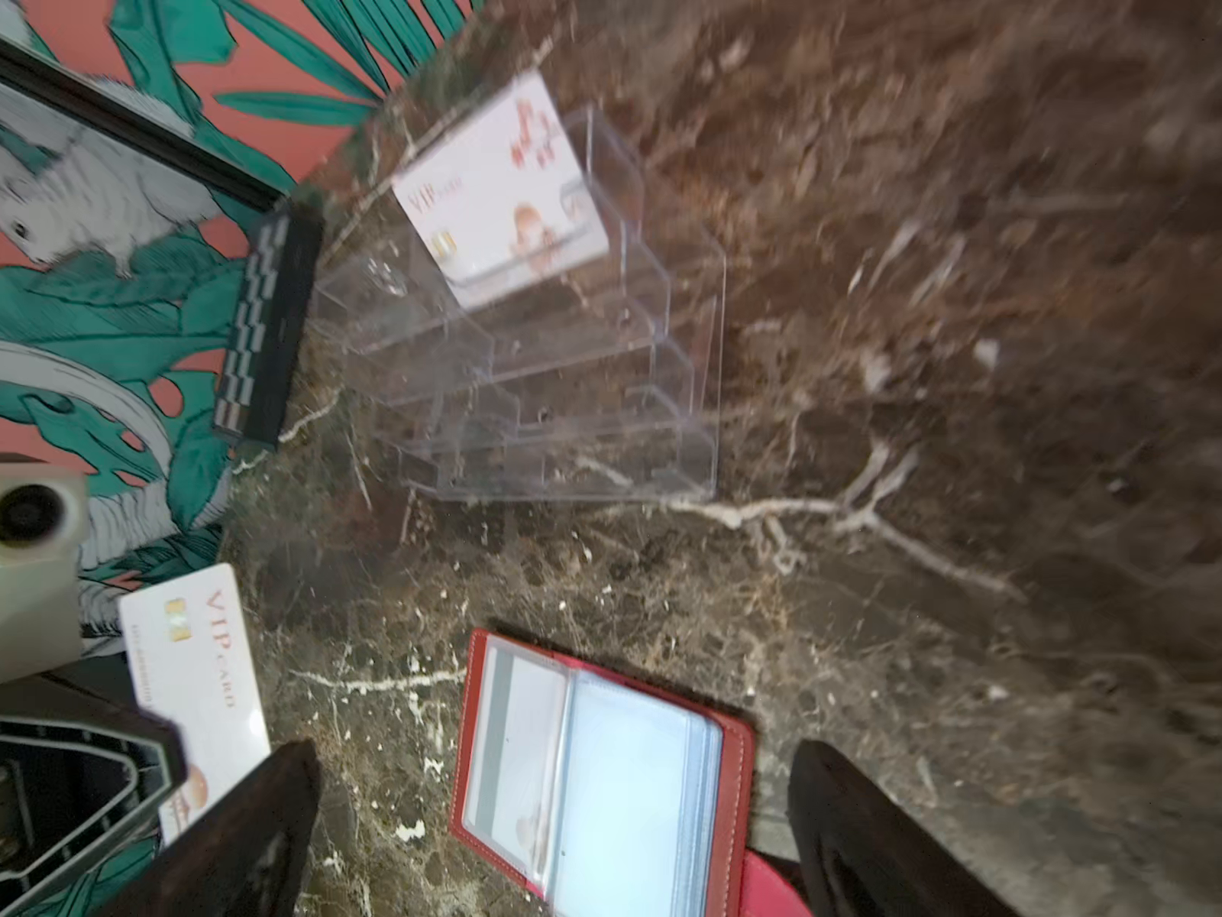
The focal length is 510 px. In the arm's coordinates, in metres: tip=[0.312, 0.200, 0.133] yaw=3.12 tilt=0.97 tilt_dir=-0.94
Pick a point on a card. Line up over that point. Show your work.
Card: pixel (496, 199)
Where the gripper would land: (783, 693)
Error right in the image ~ -0.056 m
Error up in the image ~ 0.167 m
Image right, in the arm's axes = (cos(yaw), sin(yaw)) = (cos(3.12), sin(3.12)) = (-1.000, 0.022)
Image up, in the arm's axes = (-sin(yaw), cos(yaw)) = (-0.022, -1.000)
Move = error right * image right + error up * image up = -0.056 * (-1.000, 0.022) + 0.167 * (-0.022, -1.000) = (0.052, -0.168) m
New position = tip + move = (0.312, 0.200) + (0.052, -0.168) = (0.364, 0.032) m
Length of the move = sqrt(0.052**2 + (-0.168)**2) = 0.176 m
Lined up before the move (within 0.02 m)? 0.176 >= 0.02, so no
